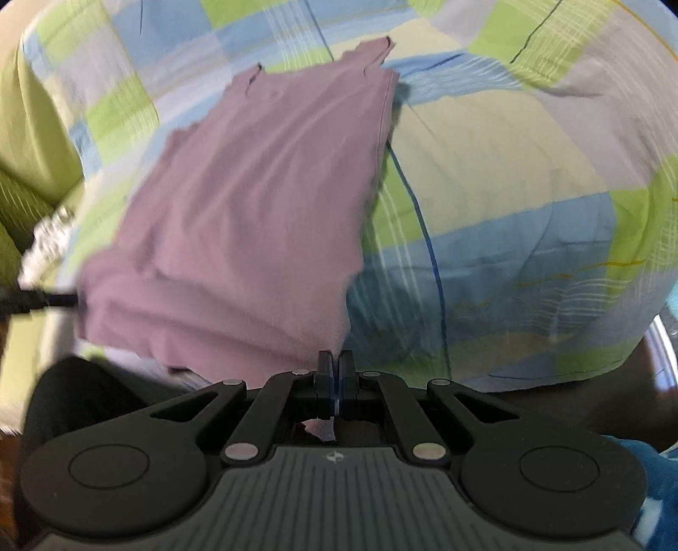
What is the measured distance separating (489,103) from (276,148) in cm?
20.7

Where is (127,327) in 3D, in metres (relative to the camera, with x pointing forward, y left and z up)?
(0.254, 0.203, -0.042)

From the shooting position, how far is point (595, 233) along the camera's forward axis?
17.4 centimetres

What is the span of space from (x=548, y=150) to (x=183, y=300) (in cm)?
32.6

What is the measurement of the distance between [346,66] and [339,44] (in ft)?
0.414

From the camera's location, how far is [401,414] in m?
0.070

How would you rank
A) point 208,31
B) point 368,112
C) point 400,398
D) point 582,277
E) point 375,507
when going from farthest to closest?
point 208,31, point 368,112, point 582,277, point 400,398, point 375,507

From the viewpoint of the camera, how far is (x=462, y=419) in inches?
2.55

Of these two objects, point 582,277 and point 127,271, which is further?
point 127,271

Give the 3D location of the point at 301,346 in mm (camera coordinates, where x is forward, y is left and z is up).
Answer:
(213, 25, -43)

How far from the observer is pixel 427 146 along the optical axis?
0.752 feet

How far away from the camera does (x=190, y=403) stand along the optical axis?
0.074 meters

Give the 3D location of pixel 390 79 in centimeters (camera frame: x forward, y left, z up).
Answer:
(25.8, -5.3, 20.1)

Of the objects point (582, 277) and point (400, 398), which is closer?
point (400, 398)

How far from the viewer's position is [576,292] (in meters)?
0.206

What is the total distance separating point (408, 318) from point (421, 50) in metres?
0.342

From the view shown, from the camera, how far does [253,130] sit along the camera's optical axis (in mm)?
312

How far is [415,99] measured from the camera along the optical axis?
0.257 metres

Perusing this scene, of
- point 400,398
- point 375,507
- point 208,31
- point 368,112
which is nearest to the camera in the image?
point 375,507

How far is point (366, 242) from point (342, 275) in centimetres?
3.0

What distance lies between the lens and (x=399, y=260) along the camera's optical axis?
0.691ft

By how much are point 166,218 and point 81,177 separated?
27.13 inches

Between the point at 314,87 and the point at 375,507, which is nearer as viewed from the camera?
the point at 375,507
